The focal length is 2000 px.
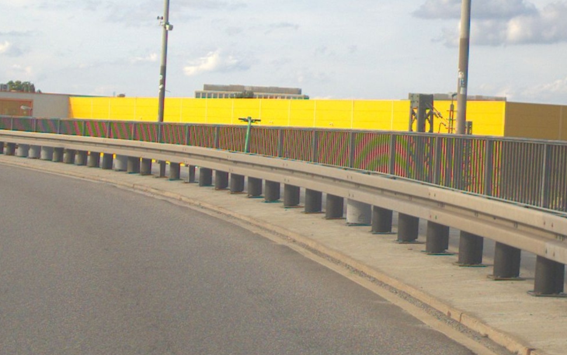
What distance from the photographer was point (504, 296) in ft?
49.0

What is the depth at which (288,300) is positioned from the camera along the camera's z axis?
1545 centimetres

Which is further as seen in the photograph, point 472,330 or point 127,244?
point 127,244

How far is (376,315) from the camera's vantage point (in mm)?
14322

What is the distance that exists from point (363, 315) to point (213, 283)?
2581 millimetres

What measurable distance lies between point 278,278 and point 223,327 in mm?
3917

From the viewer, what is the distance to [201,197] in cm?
3022

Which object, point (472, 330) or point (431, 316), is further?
point (431, 316)

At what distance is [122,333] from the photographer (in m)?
13.2

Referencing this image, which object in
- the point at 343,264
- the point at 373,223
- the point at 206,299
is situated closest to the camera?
the point at 206,299

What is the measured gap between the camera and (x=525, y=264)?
52.8 ft

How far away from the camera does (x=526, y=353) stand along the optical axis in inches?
481

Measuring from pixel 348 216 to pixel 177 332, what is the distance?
10.9m

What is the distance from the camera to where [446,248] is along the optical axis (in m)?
18.8

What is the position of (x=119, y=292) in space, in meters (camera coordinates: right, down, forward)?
(-1.31, 0.90, 15.91)

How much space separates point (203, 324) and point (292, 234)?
8.97 m

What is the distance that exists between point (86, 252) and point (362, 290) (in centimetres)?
446

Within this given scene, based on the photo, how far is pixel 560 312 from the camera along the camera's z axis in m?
13.9

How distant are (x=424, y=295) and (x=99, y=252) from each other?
4979 millimetres

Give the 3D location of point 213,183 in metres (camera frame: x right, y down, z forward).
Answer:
(-1.18, 0.09, 33.91)

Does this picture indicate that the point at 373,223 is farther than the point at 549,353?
Yes

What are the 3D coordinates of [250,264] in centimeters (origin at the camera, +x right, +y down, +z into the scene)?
(-31, 81, 1885)

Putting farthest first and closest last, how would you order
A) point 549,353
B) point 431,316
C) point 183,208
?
1. point 183,208
2. point 431,316
3. point 549,353
